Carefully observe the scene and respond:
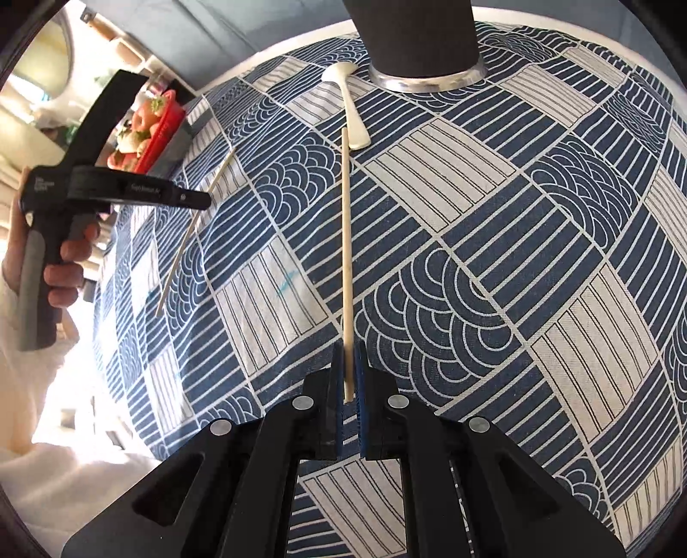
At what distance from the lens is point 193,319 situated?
0.640 ft

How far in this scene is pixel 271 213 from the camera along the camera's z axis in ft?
0.622

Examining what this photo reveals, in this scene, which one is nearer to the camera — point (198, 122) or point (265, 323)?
point (265, 323)

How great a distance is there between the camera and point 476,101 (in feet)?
0.482

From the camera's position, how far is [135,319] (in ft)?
0.809

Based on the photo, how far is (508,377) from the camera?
4.09 inches

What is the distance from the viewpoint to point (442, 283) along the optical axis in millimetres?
129

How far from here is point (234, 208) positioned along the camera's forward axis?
21.0cm

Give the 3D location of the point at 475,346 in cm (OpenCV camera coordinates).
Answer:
(6.4, 3.0, 11.5)

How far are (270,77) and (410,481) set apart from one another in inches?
17.00

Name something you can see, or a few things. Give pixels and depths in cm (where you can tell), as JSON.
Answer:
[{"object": "white spoon", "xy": [350, 106], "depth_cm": 19.0}, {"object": "dark cylindrical holder", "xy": [418, 39]}]

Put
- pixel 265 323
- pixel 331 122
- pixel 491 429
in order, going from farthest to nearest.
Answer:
pixel 331 122 > pixel 265 323 > pixel 491 429

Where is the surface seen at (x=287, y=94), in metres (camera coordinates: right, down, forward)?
(-0.064, -0.221, 0.242)

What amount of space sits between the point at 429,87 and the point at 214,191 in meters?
0.225

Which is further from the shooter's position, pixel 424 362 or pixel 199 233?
pixel 199 233

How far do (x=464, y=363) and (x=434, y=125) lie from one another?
158mm

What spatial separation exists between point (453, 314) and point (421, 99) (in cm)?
17.0

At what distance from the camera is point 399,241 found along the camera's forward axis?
0.145 metres
